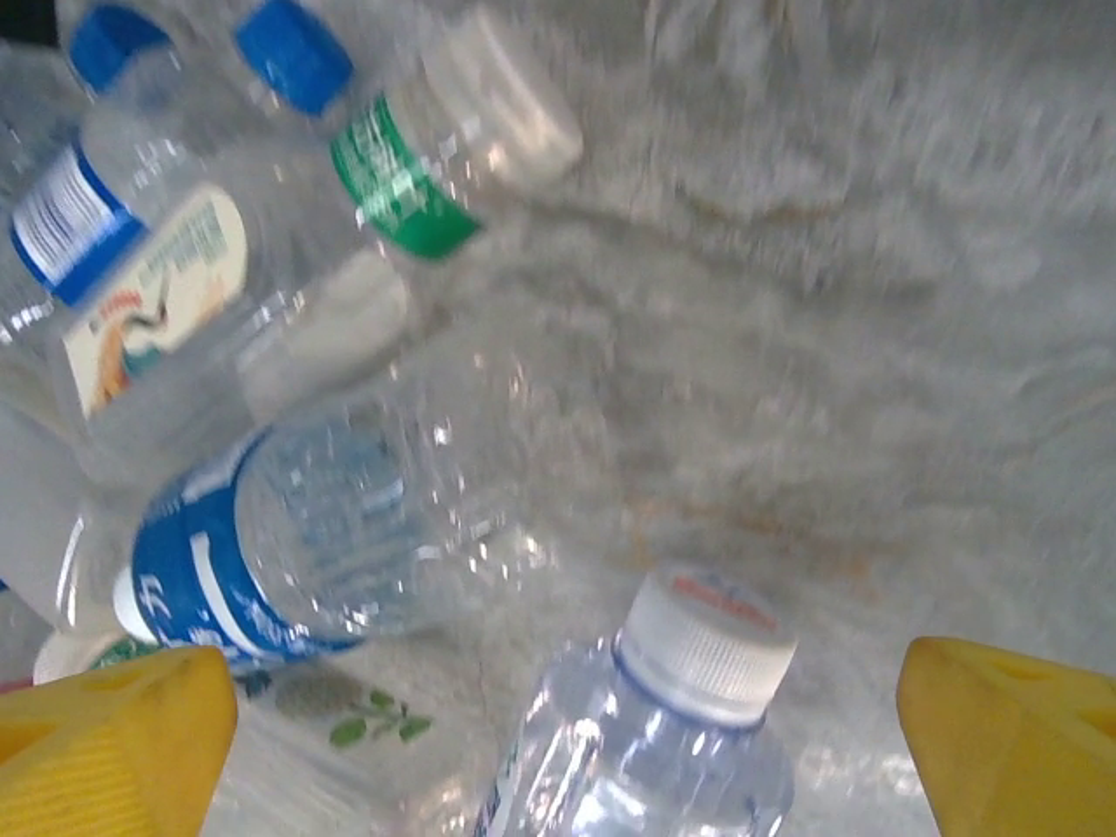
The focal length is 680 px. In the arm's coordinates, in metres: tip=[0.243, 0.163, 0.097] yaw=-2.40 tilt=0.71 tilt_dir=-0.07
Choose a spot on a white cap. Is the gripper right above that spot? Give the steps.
White cap: pixel (707, 646)
Spot straight below the gripper: (676, 614)
Offset right in the picture ≈ 0.006 m
Offset up in the picture ≈ -0.005 m
Picture right, in the arm's axes = (cos(yaw), sin(yaw)) = (cos(-2.40), sin(-2.40)) = (-0.737, -0.675)
Picture up, in the arm's axes = (-sin(yaw), cos(yaw)) = (0.675, -0.737)
Move = offset right · picture right + offset up · picture up = 0.006 · (-0.737, -0.675) + (-0.005) · (0.675, -0.737) = (-0.008, 0.000) m
Target = tip + move = (0.243, 0.163) + (-0.008, 0.000) = (0.235, 0.163) m
Length of the move = √((-0.008)² + 0.000²) = 0.008 m
Lined up (within 0.02 m)? 0.008 < 0.02, so yes
